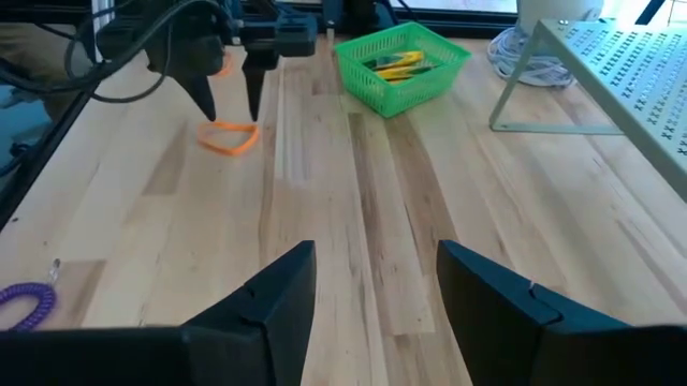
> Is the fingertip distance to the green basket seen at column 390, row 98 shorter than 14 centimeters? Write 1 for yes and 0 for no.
0
